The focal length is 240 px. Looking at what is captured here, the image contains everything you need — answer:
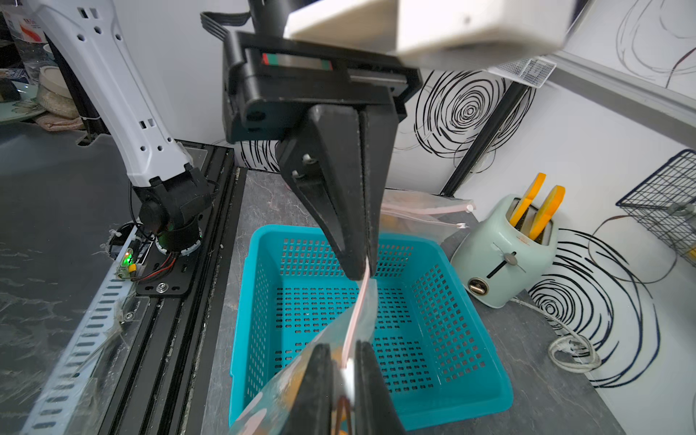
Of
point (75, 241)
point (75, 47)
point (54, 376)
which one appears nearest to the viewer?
point (75, 47)

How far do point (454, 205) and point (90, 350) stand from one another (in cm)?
60.9

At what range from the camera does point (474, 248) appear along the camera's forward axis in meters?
0.507

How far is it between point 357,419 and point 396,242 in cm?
40.4

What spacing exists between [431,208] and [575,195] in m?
0.370

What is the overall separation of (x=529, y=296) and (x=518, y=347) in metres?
0.170

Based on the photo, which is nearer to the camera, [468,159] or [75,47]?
[75,47]

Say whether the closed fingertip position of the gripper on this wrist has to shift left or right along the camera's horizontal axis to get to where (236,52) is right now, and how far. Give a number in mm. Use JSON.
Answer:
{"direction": "left", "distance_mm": 39}

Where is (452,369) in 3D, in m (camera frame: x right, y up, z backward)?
(0.181, -0.231, -0.394)

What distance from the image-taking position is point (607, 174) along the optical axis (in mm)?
503

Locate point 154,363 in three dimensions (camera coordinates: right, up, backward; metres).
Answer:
(-0.248, -0.182, -0.323)

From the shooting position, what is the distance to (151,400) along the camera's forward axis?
0.301 metres

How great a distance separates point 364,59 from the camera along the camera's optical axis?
11.3 cm

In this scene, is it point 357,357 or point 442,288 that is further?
point 442,288

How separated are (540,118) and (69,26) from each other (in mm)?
894

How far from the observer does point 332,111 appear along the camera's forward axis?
0.334ft

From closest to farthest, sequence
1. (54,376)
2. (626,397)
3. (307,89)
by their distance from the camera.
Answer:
(307,89), (54,376), (626,397)

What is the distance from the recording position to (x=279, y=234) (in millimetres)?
396

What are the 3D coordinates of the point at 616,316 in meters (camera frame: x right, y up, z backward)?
(0.536, -0.181, -0.473)

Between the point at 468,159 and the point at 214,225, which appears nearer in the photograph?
the point at 214,225

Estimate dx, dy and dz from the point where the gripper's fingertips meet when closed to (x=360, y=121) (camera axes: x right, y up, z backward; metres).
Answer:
(0.008, 0.092, -0.019)

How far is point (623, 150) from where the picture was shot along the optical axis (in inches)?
19.04

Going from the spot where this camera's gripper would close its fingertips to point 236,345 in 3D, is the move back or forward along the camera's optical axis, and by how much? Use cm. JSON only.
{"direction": "forward", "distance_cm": 17.4}

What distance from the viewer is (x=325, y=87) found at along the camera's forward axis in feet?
0.333

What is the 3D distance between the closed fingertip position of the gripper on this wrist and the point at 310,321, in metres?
0.341

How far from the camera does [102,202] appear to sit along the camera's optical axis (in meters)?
0.452

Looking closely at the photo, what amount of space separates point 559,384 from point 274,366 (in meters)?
0.538
